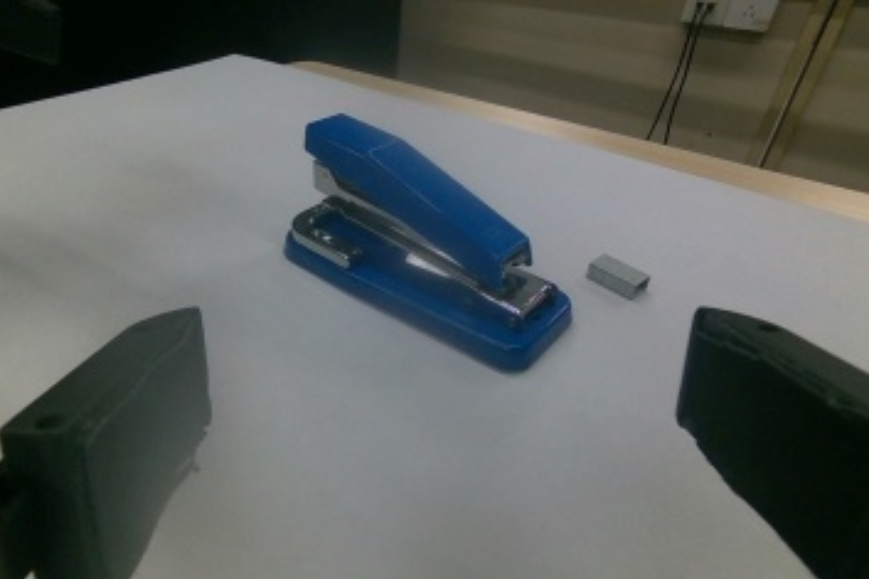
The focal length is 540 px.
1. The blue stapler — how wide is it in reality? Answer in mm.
The blue stapler is approximately 59 millimeters in width.
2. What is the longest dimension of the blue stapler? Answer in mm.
The estimated length of the blue stapler is 129 millimeters.
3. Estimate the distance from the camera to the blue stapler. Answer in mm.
From the lens, the blue stapler is about 226 millimeters away.
